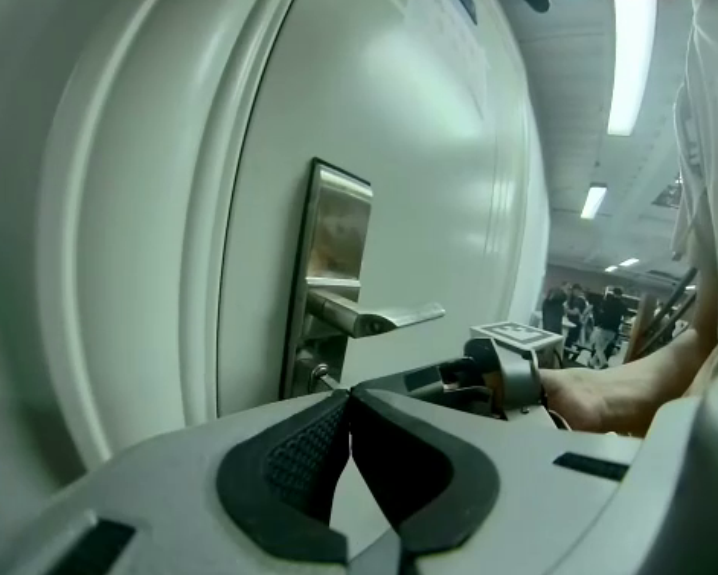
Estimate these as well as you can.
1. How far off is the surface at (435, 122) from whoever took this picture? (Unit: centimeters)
About 28.8 centimeters from the camera.
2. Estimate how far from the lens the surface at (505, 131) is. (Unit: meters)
The camera is 0.547 meters from the surface at (505, 131).
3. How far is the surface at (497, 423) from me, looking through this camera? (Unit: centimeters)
Around 6.7 centimeters.
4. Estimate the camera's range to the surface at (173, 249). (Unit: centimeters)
Depth: 11.1 centimeters.
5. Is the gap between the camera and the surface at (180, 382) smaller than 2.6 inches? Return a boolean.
False
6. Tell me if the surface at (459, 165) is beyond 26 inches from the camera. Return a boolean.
False
